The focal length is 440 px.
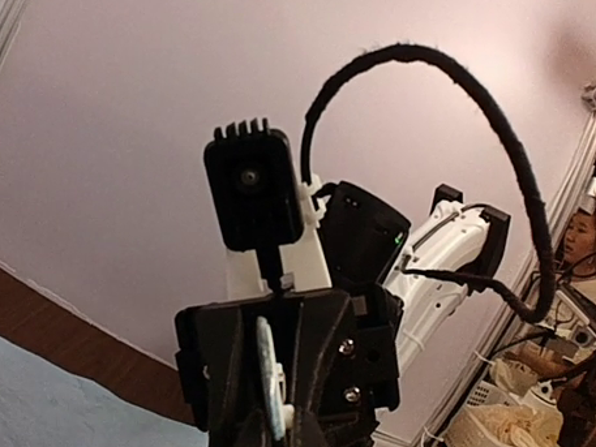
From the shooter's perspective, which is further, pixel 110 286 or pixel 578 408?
pixel 578 408

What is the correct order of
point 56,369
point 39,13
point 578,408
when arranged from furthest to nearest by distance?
point 578,408 → point 39,13 → point 56,369

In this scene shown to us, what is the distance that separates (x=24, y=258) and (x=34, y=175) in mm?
152

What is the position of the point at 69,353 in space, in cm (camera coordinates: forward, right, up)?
(53.4, -31.3, -18.4)

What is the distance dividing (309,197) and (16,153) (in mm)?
691

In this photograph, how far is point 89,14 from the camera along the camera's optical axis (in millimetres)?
633

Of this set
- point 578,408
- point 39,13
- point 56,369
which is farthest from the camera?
point 578,408

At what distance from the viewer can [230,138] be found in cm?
17.8

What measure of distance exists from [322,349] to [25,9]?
0.820 metres

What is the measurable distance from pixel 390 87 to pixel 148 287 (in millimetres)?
504

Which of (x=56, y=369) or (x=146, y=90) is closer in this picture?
(x=56, y=369)

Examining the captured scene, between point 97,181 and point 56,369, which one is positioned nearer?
point 56,369

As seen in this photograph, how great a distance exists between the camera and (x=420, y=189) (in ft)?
2.217

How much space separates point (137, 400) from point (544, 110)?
78.0 cm

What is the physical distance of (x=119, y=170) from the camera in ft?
2.181

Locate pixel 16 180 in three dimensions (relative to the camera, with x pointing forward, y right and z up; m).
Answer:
(0.664, -0.498, 0.072)

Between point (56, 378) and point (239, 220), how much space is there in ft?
1.438

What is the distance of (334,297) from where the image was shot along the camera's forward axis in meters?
0.170

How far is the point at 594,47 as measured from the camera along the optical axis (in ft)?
2.118

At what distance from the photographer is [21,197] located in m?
0.667

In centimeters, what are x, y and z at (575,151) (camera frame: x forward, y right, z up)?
(66.9, 49.6, 12.1)

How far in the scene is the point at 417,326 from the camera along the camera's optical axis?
0.479 m

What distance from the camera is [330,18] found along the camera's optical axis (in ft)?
2.109
